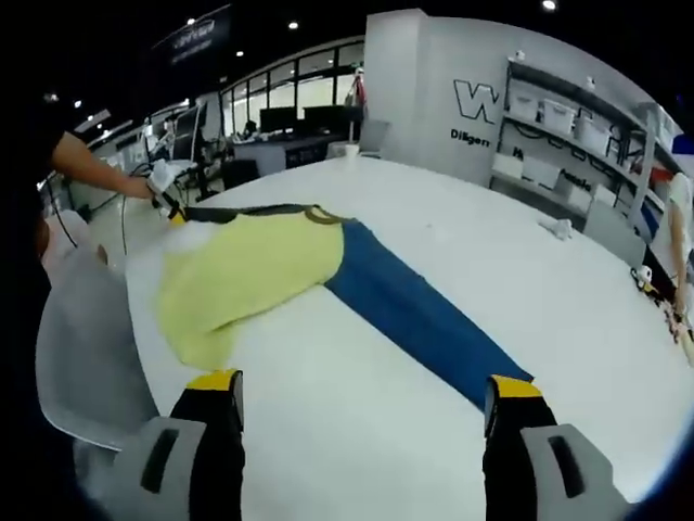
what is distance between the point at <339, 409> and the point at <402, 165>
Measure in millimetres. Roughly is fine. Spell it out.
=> one thousand ninety-one millimetres
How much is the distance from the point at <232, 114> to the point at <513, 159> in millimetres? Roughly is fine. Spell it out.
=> six thousand five hundred eighty-one millimetres
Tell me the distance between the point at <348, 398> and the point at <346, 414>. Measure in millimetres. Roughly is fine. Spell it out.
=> seventeen millimetres
